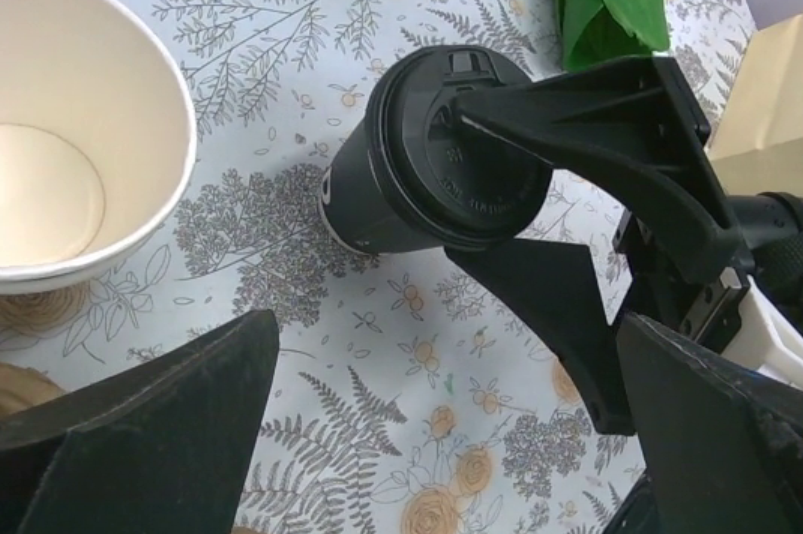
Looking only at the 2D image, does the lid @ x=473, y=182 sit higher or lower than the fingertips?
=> Higher
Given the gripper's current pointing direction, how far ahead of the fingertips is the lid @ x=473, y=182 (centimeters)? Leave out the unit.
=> 9.6
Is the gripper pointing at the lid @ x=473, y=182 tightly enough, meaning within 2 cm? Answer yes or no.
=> No
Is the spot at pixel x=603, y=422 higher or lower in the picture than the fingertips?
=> Lower
